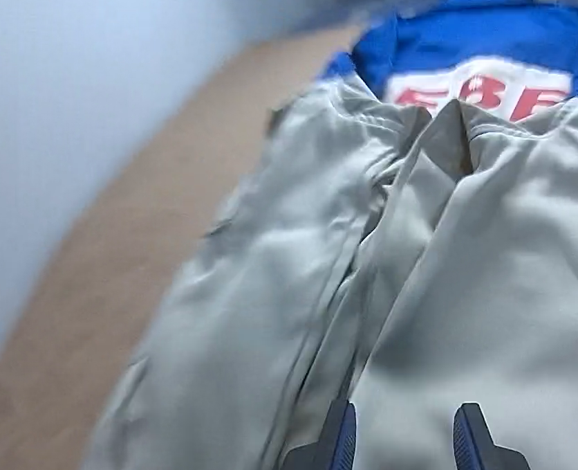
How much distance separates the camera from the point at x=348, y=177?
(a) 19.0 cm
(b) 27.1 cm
b
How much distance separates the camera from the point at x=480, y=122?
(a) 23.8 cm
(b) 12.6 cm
a
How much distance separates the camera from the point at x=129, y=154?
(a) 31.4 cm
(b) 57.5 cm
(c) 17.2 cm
b
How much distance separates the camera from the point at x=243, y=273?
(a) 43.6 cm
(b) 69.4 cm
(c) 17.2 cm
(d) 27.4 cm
d
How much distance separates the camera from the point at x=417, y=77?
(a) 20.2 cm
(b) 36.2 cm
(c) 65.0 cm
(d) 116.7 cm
b
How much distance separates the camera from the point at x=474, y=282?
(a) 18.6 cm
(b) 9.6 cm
a
